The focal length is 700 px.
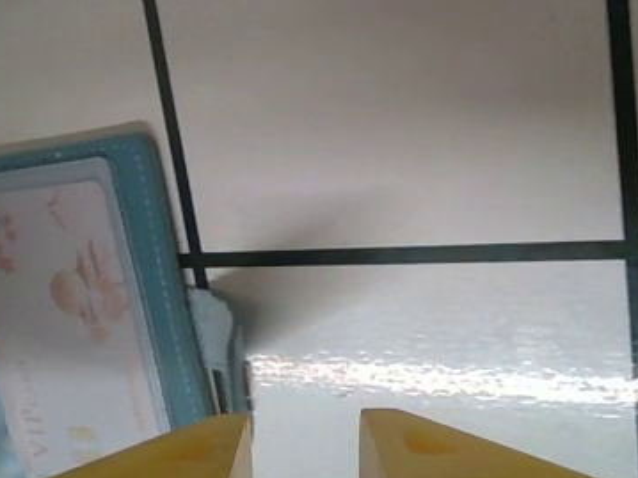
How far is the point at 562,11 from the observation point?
5.07 inches

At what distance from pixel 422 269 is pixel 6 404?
139 mm

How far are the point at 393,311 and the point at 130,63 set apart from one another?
0.087 m

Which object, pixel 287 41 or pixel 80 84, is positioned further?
pixel 80 84

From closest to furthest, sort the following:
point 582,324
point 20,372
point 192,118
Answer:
point 582,324 → point 192,118 → point 20,372

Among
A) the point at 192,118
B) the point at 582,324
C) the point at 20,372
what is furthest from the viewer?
the point at 20,372

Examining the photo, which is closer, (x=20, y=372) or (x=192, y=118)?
(x=192, y=118)

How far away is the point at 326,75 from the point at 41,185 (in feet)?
0.294

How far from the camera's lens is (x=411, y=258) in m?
0.155

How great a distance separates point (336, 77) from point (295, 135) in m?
0.017

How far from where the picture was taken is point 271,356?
0.177 metres

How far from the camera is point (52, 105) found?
181mm

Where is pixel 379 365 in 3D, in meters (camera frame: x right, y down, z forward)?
(0.014, 0.029, 0.166)

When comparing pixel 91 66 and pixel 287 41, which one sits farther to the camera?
pixel 91 66

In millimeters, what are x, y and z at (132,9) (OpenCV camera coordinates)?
(-45, -55, 163)

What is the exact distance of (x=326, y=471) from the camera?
18.1 centimetres

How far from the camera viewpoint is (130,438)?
0.653ft

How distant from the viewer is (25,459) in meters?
0.219

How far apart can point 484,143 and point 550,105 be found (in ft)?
0.047

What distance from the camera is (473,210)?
147mm

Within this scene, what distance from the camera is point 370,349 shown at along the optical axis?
166mm

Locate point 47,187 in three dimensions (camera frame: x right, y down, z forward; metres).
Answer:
(-0.075, -0.014, 0.189)

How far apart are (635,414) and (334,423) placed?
67 mm
